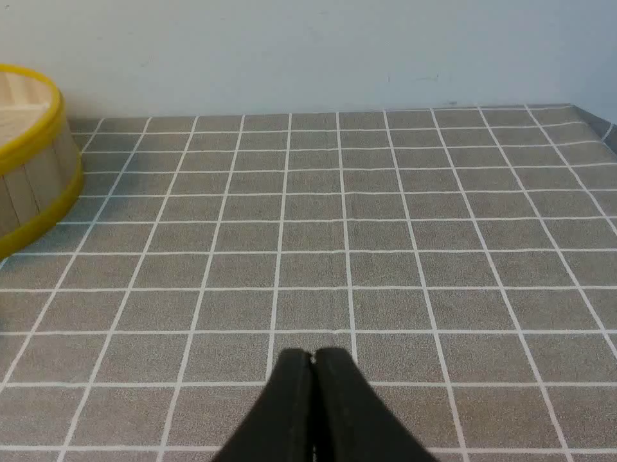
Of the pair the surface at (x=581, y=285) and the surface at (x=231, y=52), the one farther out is the surface at (x=231, y=52).
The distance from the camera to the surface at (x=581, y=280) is 36 cm.
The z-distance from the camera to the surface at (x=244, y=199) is 44 cm.
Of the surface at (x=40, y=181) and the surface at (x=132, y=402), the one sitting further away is the surface at (x=40, y=181).
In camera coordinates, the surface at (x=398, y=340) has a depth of 32 cm.
